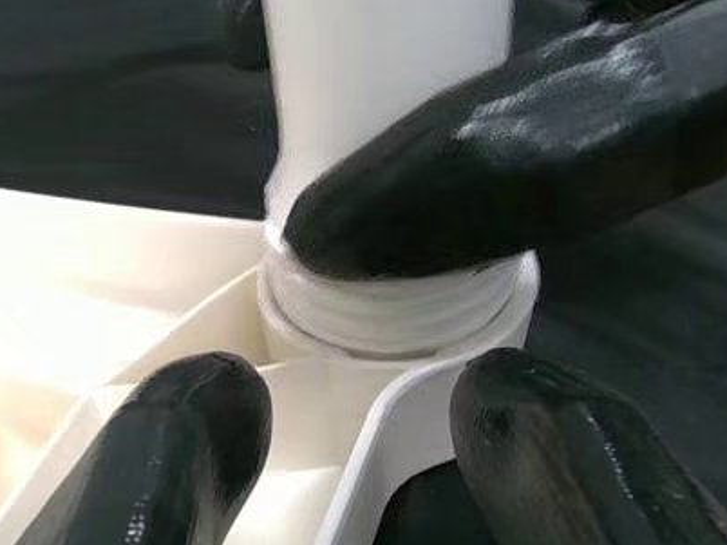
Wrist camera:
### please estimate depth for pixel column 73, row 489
6.5 centimetres

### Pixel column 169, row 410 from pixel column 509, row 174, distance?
5.3 centimetres

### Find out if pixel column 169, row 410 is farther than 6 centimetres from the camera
yes

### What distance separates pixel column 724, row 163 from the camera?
10.4 centimetres

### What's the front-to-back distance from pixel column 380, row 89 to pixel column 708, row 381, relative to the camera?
8.2 centimetres

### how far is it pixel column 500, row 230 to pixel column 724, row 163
3.0 centimetres

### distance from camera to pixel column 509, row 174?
10.0 centimetres

